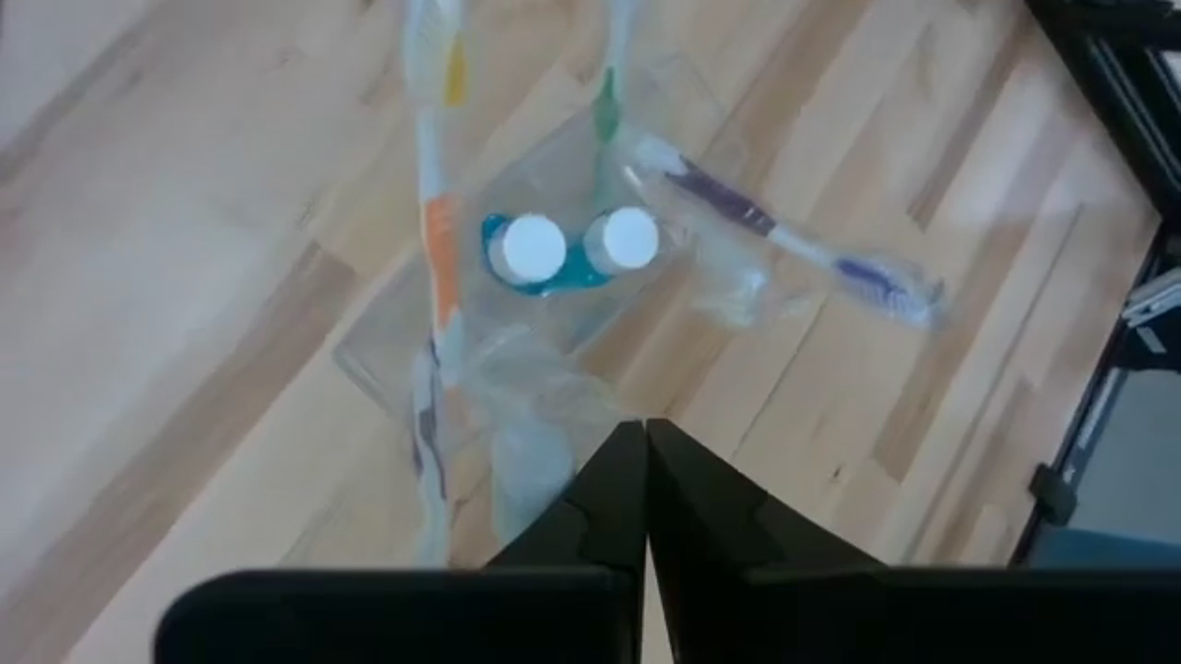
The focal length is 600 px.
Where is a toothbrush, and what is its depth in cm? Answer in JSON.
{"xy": [882, 283], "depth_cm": 18.8}
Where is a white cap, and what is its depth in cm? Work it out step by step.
Pixel: (530, 242)
Endpoints: (491, 249), (565, 249)
Span in pixels = 565 - 491 = 74 px
True span ≈ 2.5 cm
Distance from the camera = focal length * true span / span in pixels = 600 * 2.5 / 74 = 20.3 cm
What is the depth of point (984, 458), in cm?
45.1
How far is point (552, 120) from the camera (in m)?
0.307
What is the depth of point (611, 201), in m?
0.322
